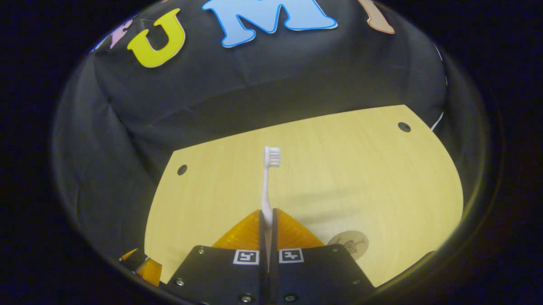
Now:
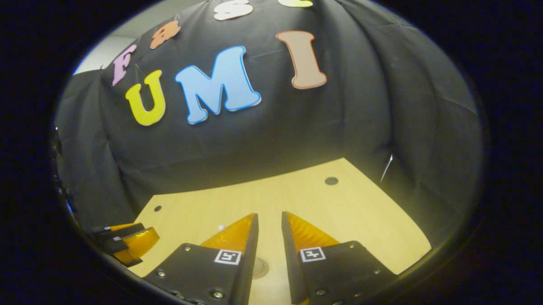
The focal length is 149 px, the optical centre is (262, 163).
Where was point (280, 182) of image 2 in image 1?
[348, 121]
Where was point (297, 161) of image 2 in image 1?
[366, 99]
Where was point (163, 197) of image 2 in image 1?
[188, 151]
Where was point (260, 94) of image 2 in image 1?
[335, 20]
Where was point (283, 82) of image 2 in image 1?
[355, 16]
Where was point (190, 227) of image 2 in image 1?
[241, 186]
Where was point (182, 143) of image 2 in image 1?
[216, 73]
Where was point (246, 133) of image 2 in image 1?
[314, 58]
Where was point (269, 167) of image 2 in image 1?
[335, 101]
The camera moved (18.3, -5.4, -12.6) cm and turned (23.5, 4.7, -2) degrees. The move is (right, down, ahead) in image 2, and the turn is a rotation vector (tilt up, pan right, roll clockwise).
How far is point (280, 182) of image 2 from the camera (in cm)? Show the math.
Match in image 1: (348, 121)
Lens distortion: too large to triangulate
Depth ≈ 59.7 cm
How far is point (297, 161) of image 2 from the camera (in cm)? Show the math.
Match in image 1: (366, 99)
Lens distortion: too large to triangulate
Depth ≈ 59.6 cm
